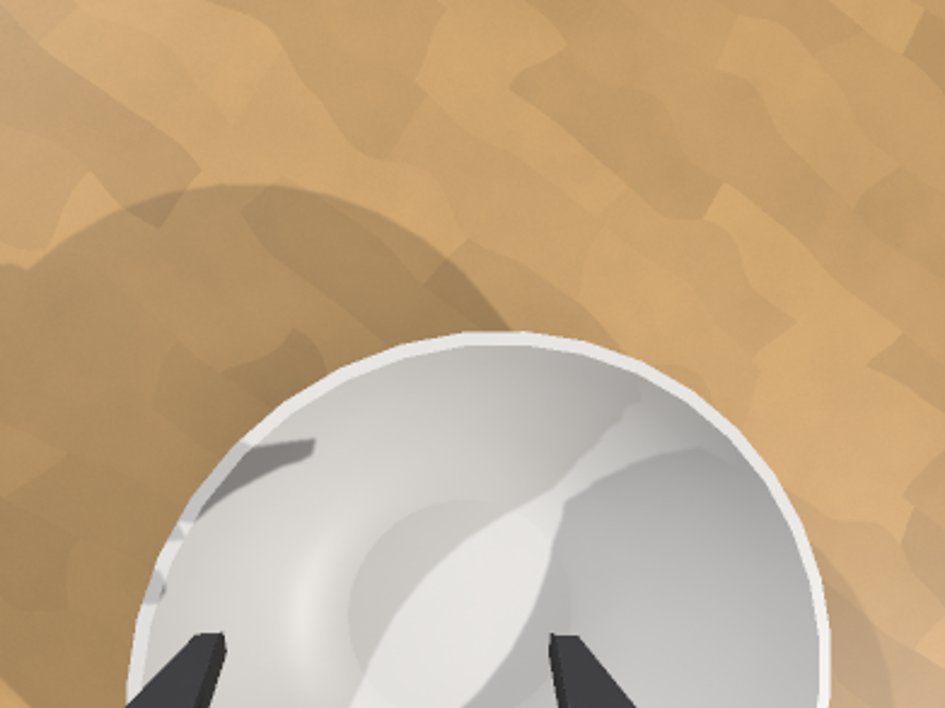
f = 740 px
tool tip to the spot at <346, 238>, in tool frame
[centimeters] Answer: left 1.6 centimetres, up 5.4 centimetres and forward 9.7 centimetres
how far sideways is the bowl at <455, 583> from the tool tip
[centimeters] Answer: right 1.6 centimetres
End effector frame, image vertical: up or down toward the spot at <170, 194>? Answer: up
